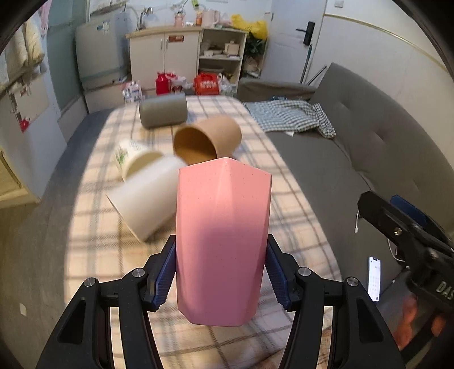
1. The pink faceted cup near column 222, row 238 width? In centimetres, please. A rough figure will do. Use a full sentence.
The true width of the pink faceted cup near column 222, row 238 is 5 centimetres.
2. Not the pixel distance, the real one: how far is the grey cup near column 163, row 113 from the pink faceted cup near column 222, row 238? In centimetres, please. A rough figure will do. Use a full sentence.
The pink faceted cup near column 222, row 238 lies at a distance from the grey cup near column 163, row 113 of about 33 centimetres.
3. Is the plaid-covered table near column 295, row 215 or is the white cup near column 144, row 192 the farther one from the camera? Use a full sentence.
Between the white cup near column 144, row 192 and the plaid-covered table, the one that lies farther from the camera is the plaid-covered table.
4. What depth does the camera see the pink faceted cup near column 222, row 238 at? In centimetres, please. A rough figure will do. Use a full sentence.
The pink faceted cup near column 222, row 238 has a depth from the camera of 9 centimetres.
